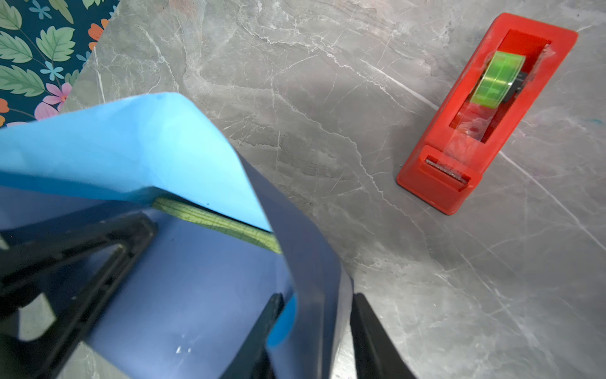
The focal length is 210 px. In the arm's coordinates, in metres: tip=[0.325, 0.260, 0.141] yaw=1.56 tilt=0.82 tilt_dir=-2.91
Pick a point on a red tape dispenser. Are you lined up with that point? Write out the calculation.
Red tape dispenser: at (485, 108)
Where the gripper would land if it went straight down: (348, 278)
Offset right in the picture ≈ 0.125 m
Offset up in the picture ≈ 0.126 m
Picture right, in the arm's axes = (cos(yaw), sin(yaw)) = (cos(1.56), sin(1.56)) = (0.011, 1.000)
Picture up, in the arm's axes = (-sin(yaw), cos(yaw)) = (-1.000, 0.011)
Move = offset right × picture right + offset up × picture up = 0.125 × (0.011, 1.000) + 0.126 × (-1.000, 0.011) = (-0.125, 0.126) m
New position = tip + move = (0.325, 0.260) + (-0.125, 0.126) = (0.200, 0.386) m
Distance to move = √((-0.125)² + 0.126²) = 0.177 m
Lined up (within 0.02 m)? 0.177 ≥ 0.02, so no
